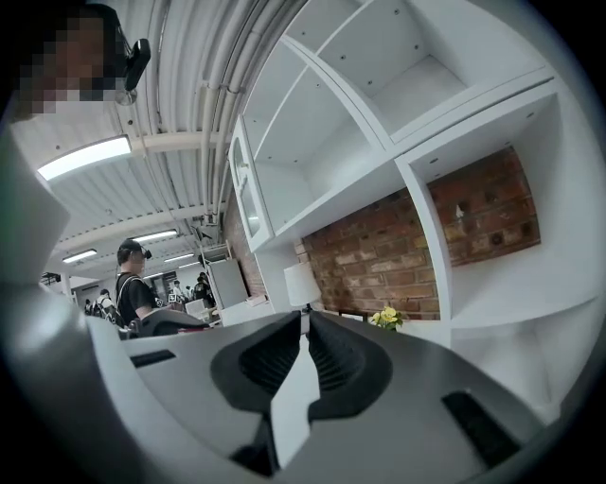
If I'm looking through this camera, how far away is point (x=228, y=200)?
2.557 m.
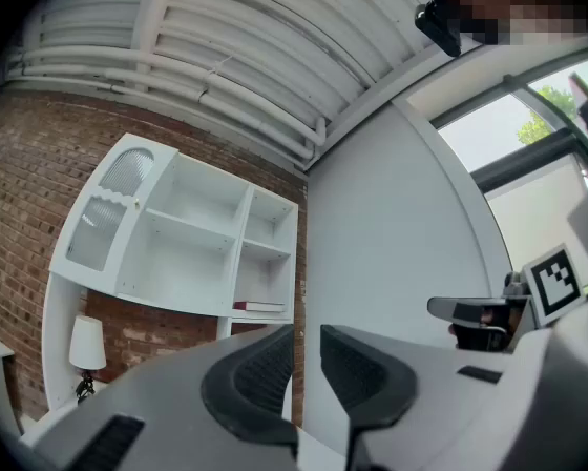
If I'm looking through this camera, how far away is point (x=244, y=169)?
1.232 m.
